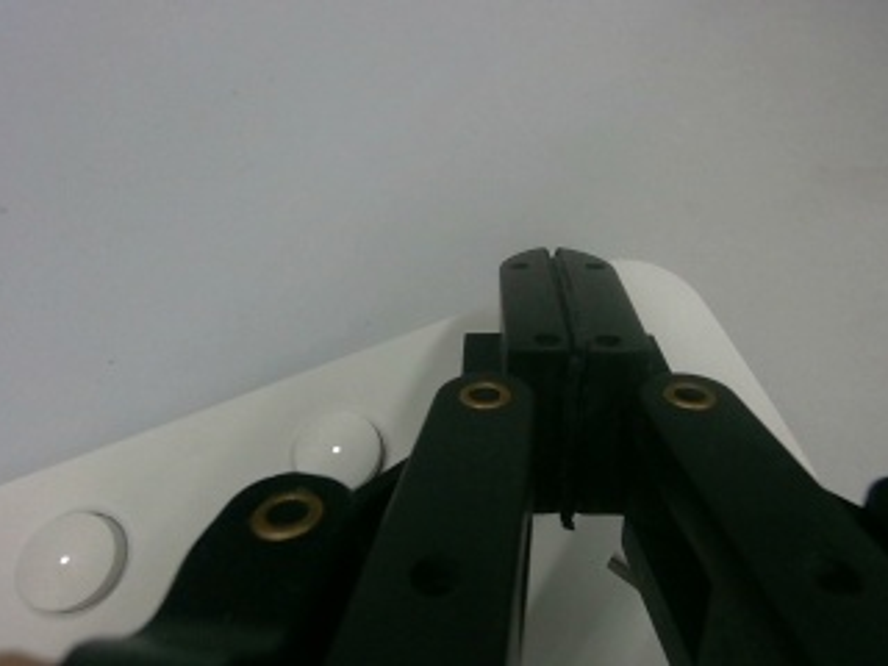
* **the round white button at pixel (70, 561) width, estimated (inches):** 0.6
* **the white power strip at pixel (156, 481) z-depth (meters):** 0.100
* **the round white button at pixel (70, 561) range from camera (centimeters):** 9.3
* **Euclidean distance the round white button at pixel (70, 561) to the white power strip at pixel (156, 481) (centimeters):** 1.6
